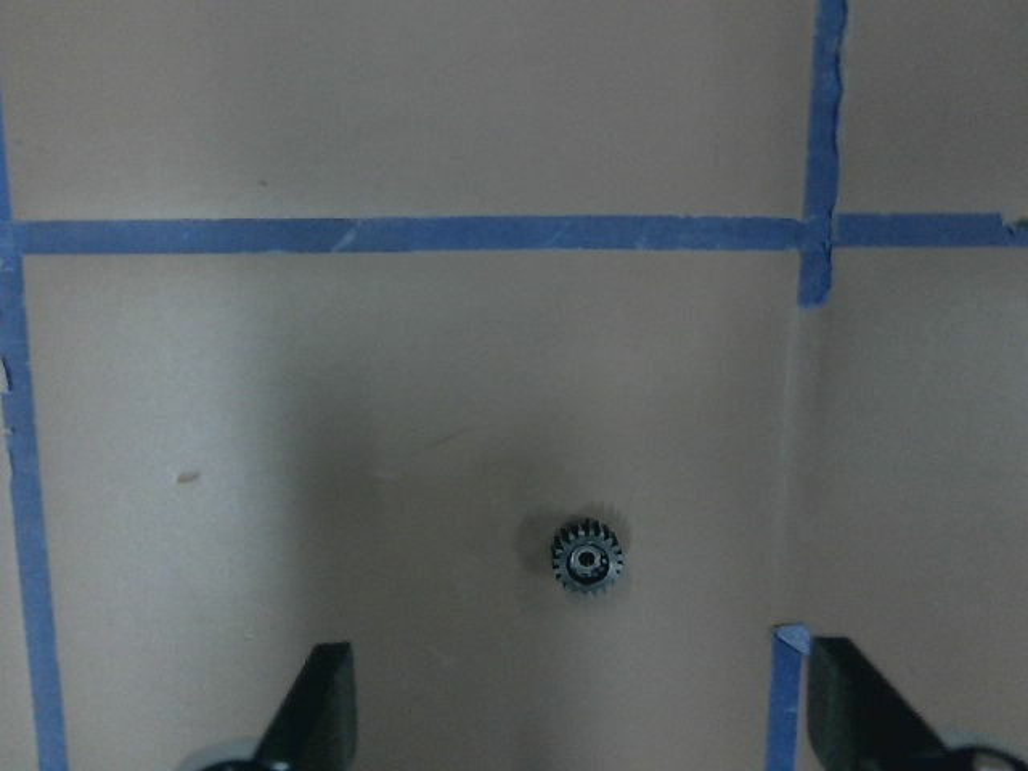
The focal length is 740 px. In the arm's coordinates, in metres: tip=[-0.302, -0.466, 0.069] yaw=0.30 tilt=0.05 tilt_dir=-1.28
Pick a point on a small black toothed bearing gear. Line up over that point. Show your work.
Small black toothed bearing gear: pixel (587, 553)
Spot straight below the gripper: (558, 537)
Gap right in the picture ≈ 0.009 m
Gap up in the picture ≈ -0.005 m
Picture right, in the arm's axes = (cos(yaw), sin(yaw)) = (cos(0.30), sin(0.30)) = (0.955, 0.296)
Picture up, in the arm's axes = (-sin(yaw), cos(yaw)) = (-0.296, 0.955)
Move = gap right × picture right + gap up × picture up = 0.009 × (0.955, 0.296) + (-0.005) × (-0.296, 0.955) = (0.010, -0.002) m
New position = tip + move = (-0.302, -0.466) + (0.010, -0.002) = (-0.292, -0.468) m
Length of the move = √(0.010² + (-0.002)²) = 0.010 m
Already lined up (within 0.02 m)? 0.010 < 0.02, so yes
